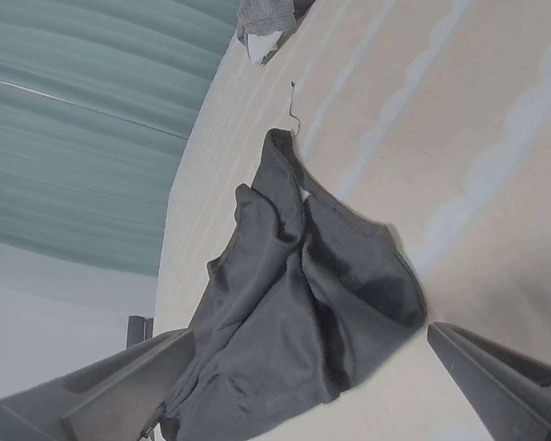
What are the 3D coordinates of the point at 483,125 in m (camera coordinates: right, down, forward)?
(0.090, -0.041, 0.086)

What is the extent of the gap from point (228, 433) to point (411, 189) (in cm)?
28.9

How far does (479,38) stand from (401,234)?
0.11 metres

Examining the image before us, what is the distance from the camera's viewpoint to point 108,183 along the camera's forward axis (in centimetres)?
178.0

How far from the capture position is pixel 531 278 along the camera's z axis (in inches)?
2.46

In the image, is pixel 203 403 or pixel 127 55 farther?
pixel 127 55

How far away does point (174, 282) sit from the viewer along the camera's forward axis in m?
0.70

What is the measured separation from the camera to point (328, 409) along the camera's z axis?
0.436ft

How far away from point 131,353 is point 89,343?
2.95 meters

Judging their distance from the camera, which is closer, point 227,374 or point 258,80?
point 227,374

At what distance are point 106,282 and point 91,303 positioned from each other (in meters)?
0.27

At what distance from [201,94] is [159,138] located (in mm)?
426

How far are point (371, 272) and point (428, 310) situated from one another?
3.3 centimetres

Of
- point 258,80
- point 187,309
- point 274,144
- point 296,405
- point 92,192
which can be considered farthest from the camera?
point 92,192

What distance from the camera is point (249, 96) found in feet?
1.40

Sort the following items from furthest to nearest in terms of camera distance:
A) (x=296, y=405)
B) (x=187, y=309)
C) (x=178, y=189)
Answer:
(x=178, y=189) → (x=187, y=309) → (x=296, y=405)

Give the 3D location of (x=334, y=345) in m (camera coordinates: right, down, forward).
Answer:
(0.030, 0.067, 0.126)

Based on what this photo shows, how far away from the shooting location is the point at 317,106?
0.711 feet

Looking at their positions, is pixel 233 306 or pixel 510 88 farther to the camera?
pixel 233 306

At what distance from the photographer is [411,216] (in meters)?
0.11

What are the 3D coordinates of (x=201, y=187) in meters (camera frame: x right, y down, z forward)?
(-0.181, -0.078, 0.613)

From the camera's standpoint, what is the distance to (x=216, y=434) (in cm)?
24.9

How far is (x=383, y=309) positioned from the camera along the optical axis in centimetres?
10.9
